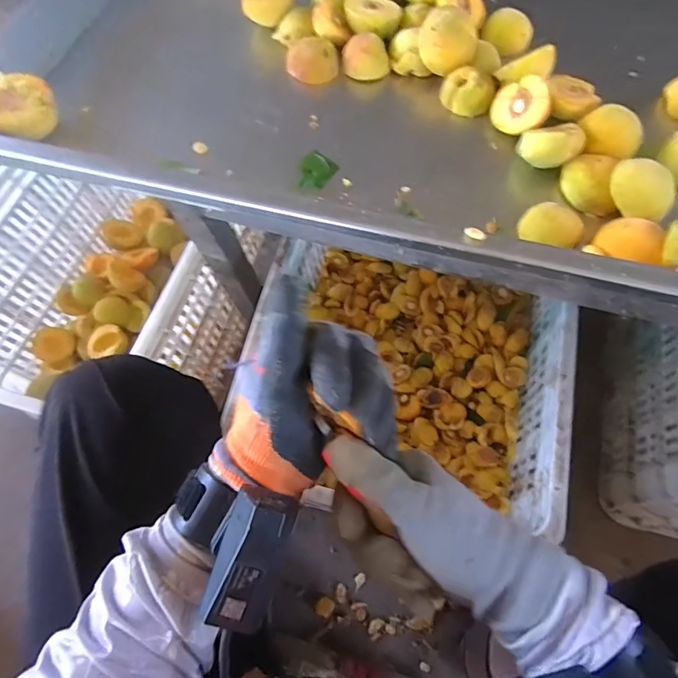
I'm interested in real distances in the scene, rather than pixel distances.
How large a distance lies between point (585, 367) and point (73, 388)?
0.762m

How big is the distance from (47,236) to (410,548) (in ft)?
2.567

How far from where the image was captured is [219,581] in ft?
0.752

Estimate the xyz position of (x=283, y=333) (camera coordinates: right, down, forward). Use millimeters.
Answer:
(-31, -3, 253)

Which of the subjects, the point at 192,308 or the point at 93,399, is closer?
the point at 93,399

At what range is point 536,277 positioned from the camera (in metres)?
0.409

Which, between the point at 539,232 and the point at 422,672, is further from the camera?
the point at 422,672

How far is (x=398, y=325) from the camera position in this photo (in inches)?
28.07

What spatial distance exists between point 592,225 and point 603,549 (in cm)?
48.3

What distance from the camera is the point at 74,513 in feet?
1.170

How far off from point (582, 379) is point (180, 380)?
66.8 cm

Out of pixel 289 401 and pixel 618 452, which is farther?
pixel 618 452

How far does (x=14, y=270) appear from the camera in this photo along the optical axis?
2.363 ft

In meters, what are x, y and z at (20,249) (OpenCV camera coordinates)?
(-0.500, -0.140, 0.723)

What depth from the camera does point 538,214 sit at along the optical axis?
15.80 inches

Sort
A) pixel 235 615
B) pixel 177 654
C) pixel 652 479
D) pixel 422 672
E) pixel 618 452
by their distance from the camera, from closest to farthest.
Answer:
pixel 235 615
pixel 177 654
pixel 652 479
pixel 422 672
pixel 618 452

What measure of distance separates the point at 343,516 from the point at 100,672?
0.491ft

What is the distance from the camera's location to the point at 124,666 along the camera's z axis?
24.2cm

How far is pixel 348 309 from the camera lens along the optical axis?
70.1 cm

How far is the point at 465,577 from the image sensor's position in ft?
0.786

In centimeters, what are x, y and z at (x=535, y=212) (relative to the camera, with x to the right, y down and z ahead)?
(17.8, -11.4, 40.3)

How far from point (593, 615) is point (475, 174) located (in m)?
0.394

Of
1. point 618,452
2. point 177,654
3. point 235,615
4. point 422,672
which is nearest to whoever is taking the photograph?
point 235,615
